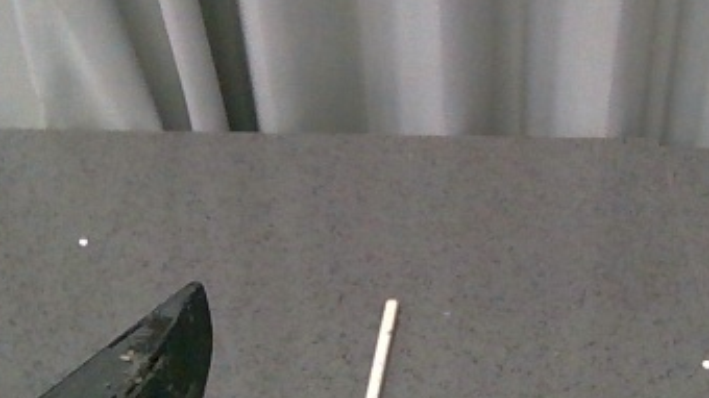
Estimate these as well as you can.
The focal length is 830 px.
how much further forward from the gripper tips to the stick
Report lengths in centimetres. Reply in plain English. -> About 30.2 centimeters along the axis.
which direction should the robot hand go, and how much, to face the stick straight on
Report lengths in centimetres. Reply in plain English. -> The offset is 5.6 centimeters left and 28.0 centimeters down.
